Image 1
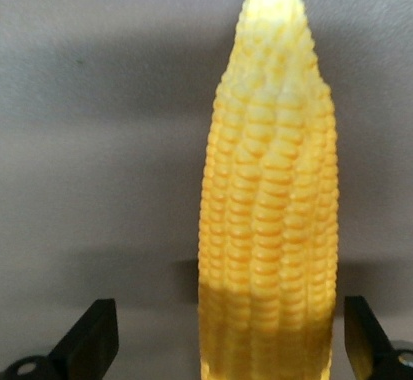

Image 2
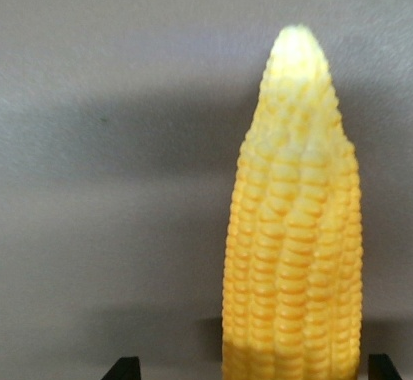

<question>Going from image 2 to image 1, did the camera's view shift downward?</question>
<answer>Yes.</answer>
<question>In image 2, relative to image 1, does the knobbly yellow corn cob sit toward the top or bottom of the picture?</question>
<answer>Bottom.</answer>
